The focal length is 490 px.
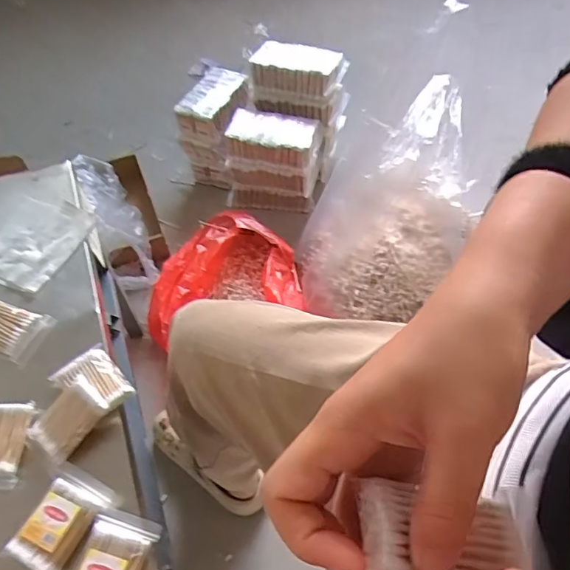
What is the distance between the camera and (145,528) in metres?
0.466

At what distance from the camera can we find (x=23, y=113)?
5.546ft

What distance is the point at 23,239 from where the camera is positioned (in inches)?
26.89

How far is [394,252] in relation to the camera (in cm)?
97.9

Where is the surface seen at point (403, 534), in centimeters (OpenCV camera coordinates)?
(4.6, 9.8, 18.9)

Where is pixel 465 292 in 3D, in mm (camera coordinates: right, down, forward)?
(73, 3, 197)

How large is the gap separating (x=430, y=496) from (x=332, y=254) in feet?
2.824

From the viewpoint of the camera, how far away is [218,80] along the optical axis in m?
1.254

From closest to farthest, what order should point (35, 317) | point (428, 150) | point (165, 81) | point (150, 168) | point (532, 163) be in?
point (532, 163), point (35, 317), point (428, 150), point (150, 168), point (165, 81)

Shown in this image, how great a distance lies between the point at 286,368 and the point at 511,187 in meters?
0.287

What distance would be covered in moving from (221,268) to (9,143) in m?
1.067

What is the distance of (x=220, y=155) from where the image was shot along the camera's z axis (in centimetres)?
123.4

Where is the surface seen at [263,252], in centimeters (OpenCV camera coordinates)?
(-5.3, -8.0, 122.1)

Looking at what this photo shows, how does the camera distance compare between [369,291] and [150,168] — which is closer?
[369,291]

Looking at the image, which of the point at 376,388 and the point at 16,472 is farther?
the point at 16,472

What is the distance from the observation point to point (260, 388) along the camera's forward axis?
48.2 cm

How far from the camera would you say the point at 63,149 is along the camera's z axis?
1542mm

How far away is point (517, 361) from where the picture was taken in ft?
0.593

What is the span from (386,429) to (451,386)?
31 mm

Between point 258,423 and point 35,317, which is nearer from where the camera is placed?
point 258,423

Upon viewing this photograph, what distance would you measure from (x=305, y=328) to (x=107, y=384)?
0.761 feet

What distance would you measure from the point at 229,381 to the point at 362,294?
50.7 cm

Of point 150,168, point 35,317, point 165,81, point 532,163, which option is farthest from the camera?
point 165,81
